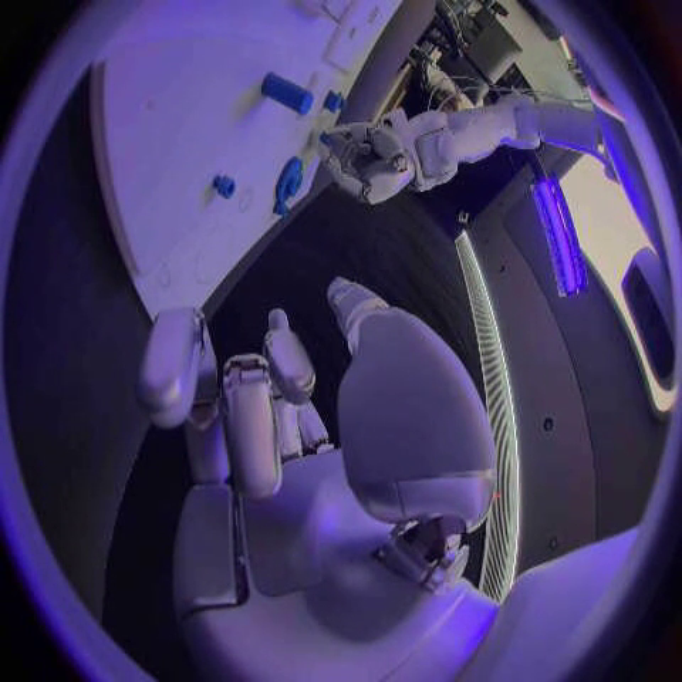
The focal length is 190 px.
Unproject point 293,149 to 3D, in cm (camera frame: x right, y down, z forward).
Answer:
(-6.1, -21.3, 21.4)

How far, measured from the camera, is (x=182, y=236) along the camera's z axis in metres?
0.114

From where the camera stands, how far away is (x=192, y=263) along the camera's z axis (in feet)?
0.481

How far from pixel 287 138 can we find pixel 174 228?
0.548 feet

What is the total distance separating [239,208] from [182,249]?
83 millimetres

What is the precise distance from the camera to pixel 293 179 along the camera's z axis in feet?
0.823

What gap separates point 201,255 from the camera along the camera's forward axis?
0.154m

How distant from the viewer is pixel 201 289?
0.186 meters

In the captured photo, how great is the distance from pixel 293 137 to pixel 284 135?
2.8cm

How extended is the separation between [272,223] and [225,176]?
0.207m

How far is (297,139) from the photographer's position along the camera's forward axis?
0.205 metres

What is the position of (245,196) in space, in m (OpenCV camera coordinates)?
(-0.103, -0.128, 0.176)

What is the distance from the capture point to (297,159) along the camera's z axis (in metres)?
0.235

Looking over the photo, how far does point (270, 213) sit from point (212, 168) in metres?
0.185

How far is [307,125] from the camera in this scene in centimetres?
20.2

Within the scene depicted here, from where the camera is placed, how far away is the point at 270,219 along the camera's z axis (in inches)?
11.56

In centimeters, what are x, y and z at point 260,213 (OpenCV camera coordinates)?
(-11.1, -14.6, 24.2)
